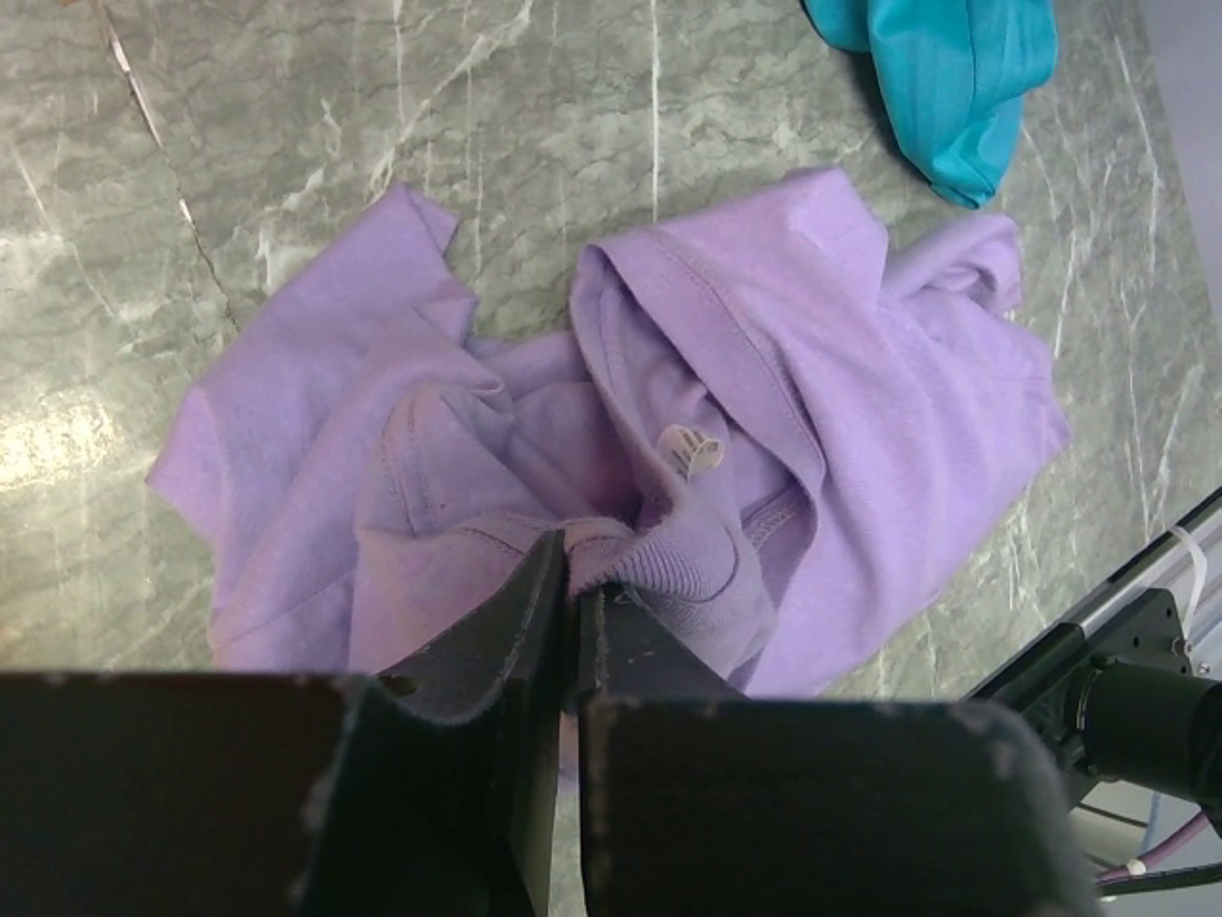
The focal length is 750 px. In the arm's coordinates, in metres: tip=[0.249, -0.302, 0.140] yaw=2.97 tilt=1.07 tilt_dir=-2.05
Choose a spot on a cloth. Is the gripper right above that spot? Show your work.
Cloth: pixel (778, 425)
Spot straight below the gripper: (578, 552)
Gap right in the image ≈ 0.097 m
Gap up in the image ≈ 0.041 m
Image right, in the arm's axes = (cos(yaw), sin(yaw)) = (cos(2.97), sin(2.97)) = (-0.985, 0.171)
Image up, in the arm's axes = (-sin(yaw), cos(yaw)) = (-0.171, -0.985)
Move = gap right * image right + gap up * image up = 0.097 * (-0.985, 0.171) + 0.041 * (-0.171, -0.985) = (-0.103, -0.024) m
New position = tip + move = (0.249, -0.302) + (-0.103, -0.024) = (0.146, -0.326) m
Distance to move = sqrt((-0.103)^2 + (-0.024)^2) = 0.106 m
Lined up (within 0.02 m)? 0.106 >= 0.02, so no
